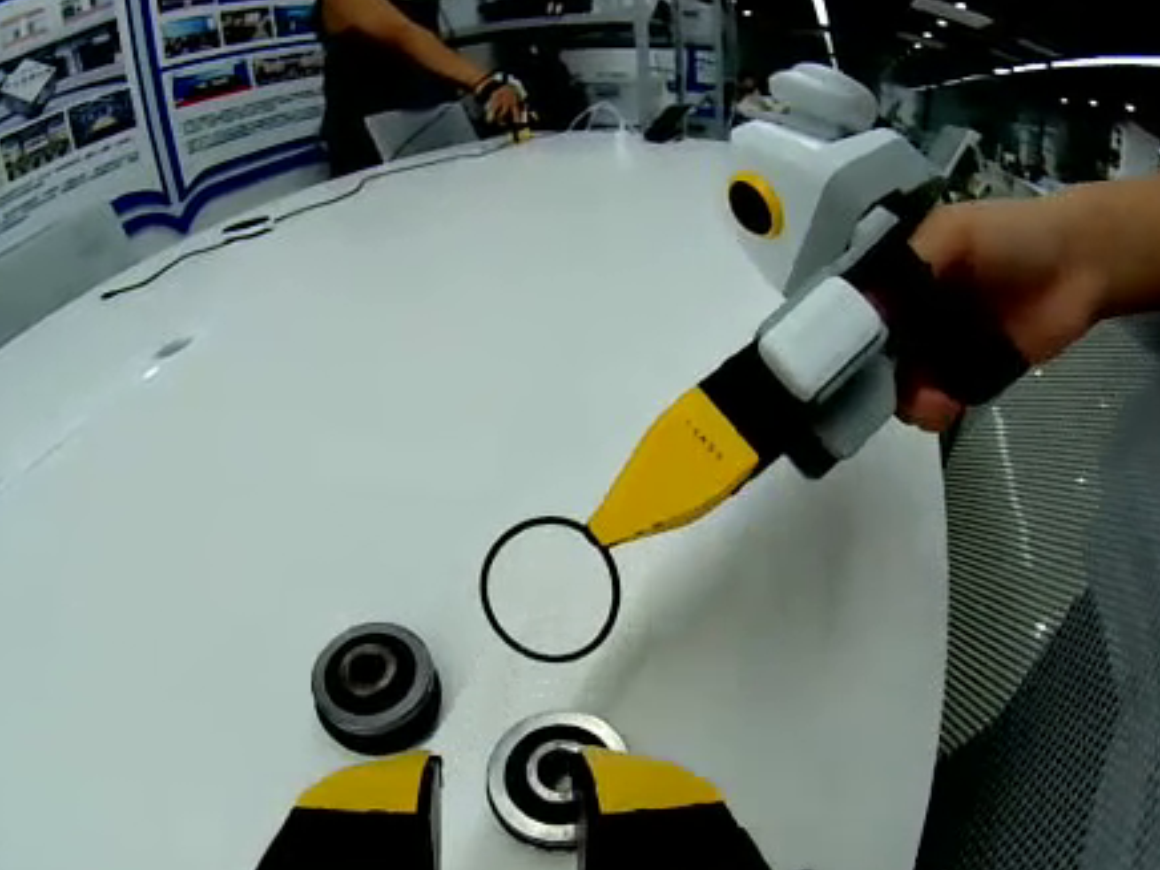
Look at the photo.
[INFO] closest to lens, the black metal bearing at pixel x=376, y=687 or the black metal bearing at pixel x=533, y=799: the black metal bearing at pixel x=533, y=799
